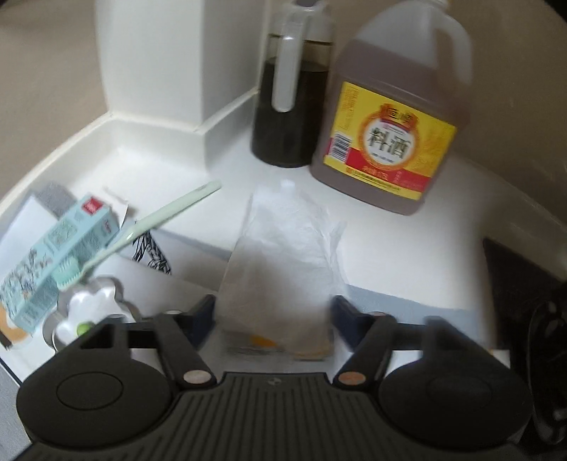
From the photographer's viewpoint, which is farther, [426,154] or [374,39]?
[426,154]

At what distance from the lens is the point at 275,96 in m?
0.228

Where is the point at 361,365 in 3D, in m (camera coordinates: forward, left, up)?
(0.066, -0.024, -0.037)

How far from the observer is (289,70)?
0.205m

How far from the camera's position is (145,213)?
0.246m

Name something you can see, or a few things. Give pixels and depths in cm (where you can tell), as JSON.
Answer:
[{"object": "flower-shaped metal mould", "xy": [89, 312], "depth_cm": 16.3}, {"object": "green toothbrush", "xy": [142, 231], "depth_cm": 22.2}, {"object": "cooking-wine jug", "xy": [386, 142], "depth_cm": 22.9}, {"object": "crumpled translucent white wrapper", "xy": [284, 248]}, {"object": "teal box", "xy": [53, 255], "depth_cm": 16.0}, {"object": "dark sauce pitcher", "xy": [287, 106], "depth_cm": 23.3}]

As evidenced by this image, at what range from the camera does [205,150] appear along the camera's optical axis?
270 millimetres

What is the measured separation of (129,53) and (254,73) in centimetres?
17.0

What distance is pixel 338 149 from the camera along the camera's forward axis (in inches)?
10.25

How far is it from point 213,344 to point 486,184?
16.81 inches

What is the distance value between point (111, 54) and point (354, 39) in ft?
0.852

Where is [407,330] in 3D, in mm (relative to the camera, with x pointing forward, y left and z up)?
(86, -50, -36)

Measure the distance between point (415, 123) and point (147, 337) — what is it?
25.6 centimetres

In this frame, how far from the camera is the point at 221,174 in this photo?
29.8 centimetres

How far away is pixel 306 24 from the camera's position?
189 mm

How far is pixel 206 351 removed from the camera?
0.160 metres

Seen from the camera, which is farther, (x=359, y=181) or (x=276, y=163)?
(x=276, y=163)

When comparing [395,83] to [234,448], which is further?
[395,83]
